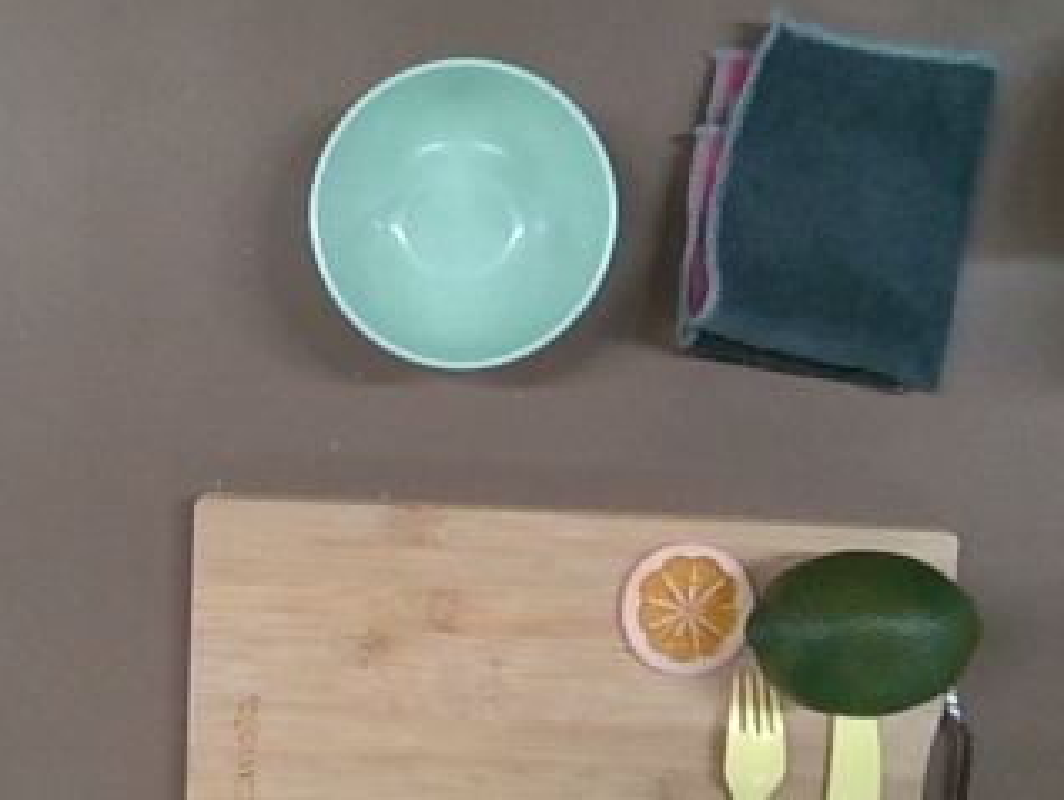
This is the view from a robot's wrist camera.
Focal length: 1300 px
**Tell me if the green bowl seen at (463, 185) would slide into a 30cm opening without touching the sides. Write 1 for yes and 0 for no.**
1

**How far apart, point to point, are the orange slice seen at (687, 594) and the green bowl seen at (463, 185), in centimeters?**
19.9cm

